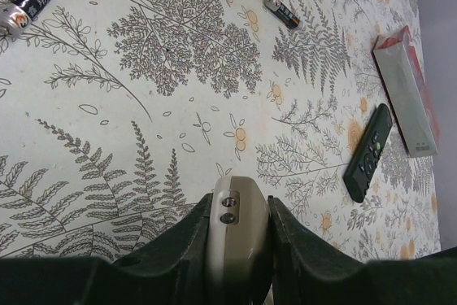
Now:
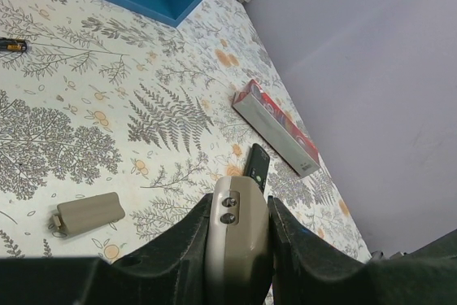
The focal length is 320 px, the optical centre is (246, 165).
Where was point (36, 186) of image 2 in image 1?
[178, 83]
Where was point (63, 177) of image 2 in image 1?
[203, 80]
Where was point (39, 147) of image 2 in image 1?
[188, 35]
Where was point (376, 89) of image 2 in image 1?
out of view
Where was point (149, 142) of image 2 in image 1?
[290, 67]
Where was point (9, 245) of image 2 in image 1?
[140, 144]
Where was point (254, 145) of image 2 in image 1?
[382, 105]
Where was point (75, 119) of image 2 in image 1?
[228, 13]
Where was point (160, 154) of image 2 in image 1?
[297, 85]
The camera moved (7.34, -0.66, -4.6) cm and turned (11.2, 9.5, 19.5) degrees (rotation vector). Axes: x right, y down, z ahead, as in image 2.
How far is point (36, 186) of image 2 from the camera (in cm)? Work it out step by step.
In image 1: (178, 83)
Lens distortion: small
Corrected for the turn = (178, 83) rotated by (-11.2, -9.5, -19.5) degrees = (109, 181)
Shift in x = 109 - 36 = 73 px
Pixels from centre = 109 - 246 = -137 px
Depth = (focal length * move right - pixels from centre * move ahead) / shift = (320 * 7.34 - (-137) * (-4.6)) / 73 = (2348.8 - 630.2) / 73 = 1718.6 / 73 = 23.5 cm
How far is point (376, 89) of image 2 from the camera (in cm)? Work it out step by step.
In image 1: out of view, so can't triangulate
Depth by eye ~ 72.5 cm
